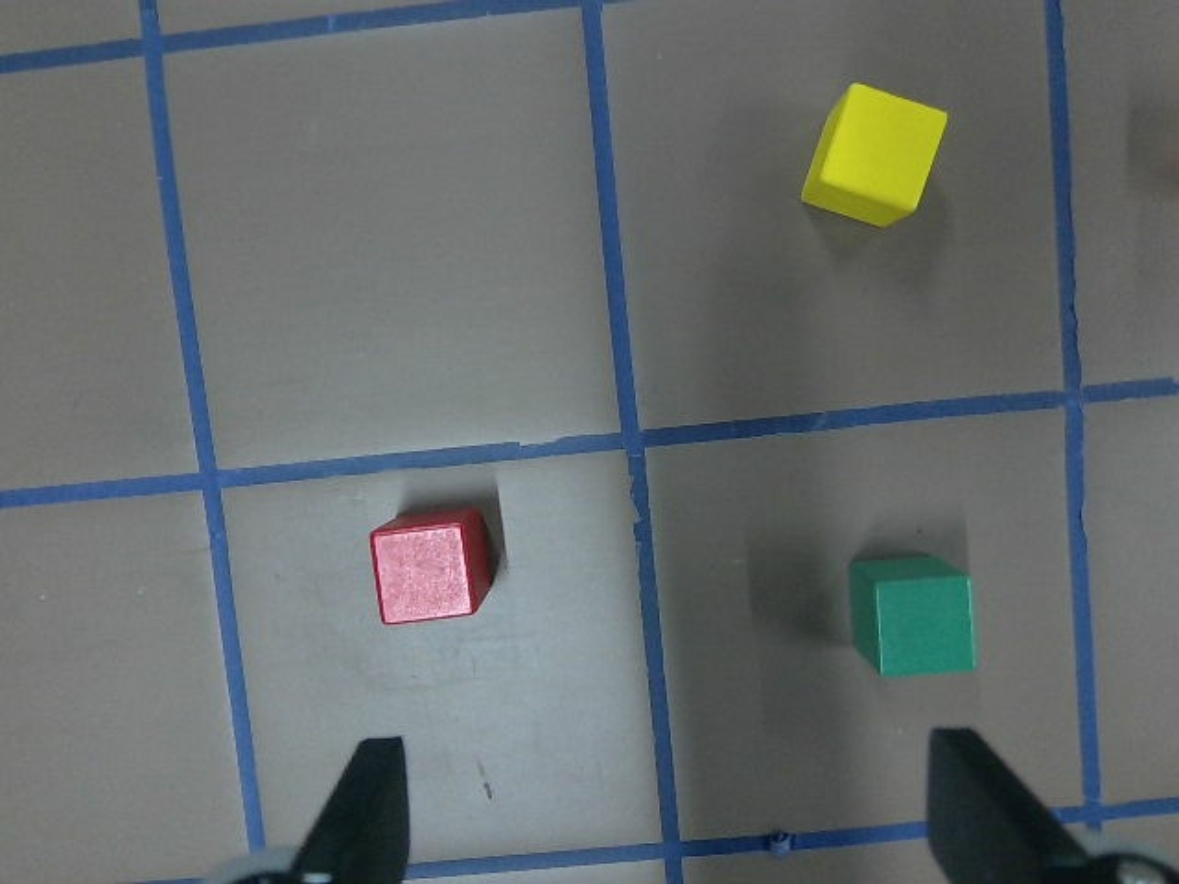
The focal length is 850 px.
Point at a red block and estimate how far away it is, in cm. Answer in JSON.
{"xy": [431, 557], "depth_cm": 43.9}
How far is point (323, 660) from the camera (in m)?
0.490
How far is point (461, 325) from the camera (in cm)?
47.1
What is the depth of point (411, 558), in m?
0.439
